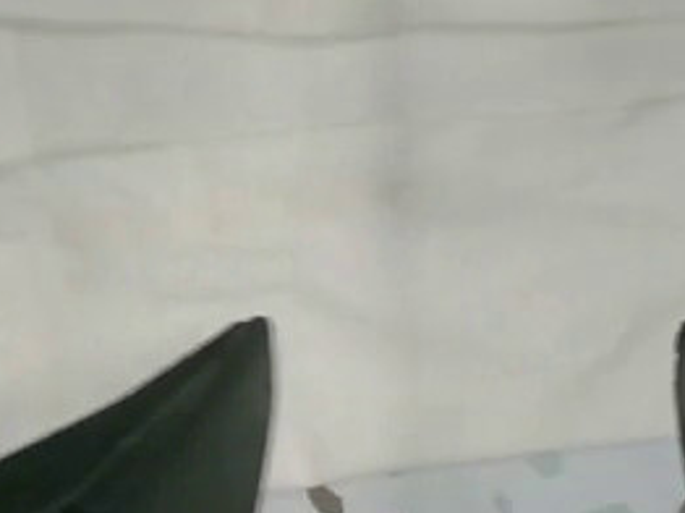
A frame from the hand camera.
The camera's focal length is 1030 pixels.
Q1. In this picture, how far from the camera is the spot at column 95, row 66?
A1. About 30.0 centimeters.

Q2. Work out how far the spot at column 380, row 184 is from the spot at column 594, row 87.
A2. About 7.0 centimeters.

Q3. In this picture, how far from the camera is the spot at column 380, row 184?
A3. About 30.7 centimeters.

Q4. I'd like the distance from the camera to the spot at column 594, row 87.
A4. About 29.9 centimeters.

